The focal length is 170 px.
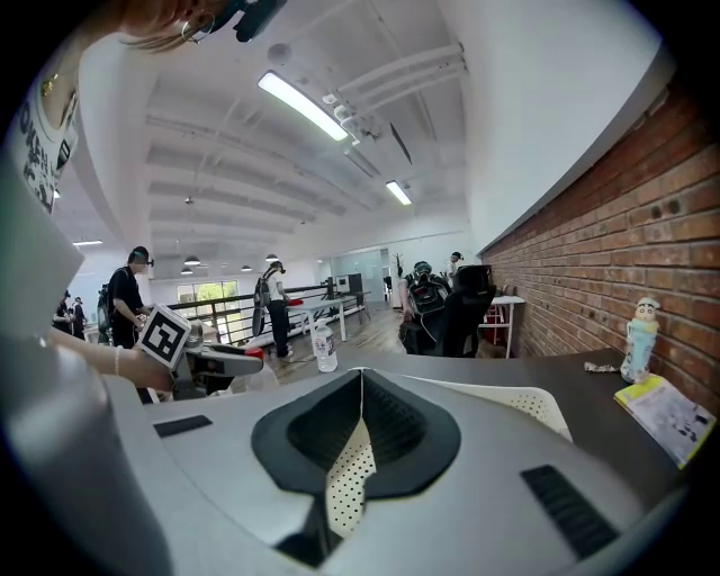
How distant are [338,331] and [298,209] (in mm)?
4010

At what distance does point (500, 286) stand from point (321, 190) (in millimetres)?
4610

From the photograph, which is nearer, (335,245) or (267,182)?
(267,182)

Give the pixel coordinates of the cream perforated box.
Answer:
(529, 404)

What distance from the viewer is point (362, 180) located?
3.783 meters

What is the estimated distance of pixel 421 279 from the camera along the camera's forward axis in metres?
1.570

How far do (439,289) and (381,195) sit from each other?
4.087m

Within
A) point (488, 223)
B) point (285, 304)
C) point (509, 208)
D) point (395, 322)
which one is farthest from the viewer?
point (395, 322)

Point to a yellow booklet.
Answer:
[664,416]

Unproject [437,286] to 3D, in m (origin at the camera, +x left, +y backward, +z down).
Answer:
(-0.708, -1.534, -0.006)

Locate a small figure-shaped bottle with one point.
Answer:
(640, 325)

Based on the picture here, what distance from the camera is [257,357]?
0.808ft

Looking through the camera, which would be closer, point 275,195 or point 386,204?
point 275,195

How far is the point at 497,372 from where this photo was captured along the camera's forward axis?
419 mm

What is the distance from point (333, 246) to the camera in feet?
18.529

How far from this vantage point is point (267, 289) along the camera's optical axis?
8.265 ft

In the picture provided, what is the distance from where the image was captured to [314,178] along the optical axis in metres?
3.355

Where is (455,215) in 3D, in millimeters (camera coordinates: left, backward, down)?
(-2500, -4060, -1933)

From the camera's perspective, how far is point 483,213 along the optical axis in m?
2.158

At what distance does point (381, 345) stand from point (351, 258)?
3382mm
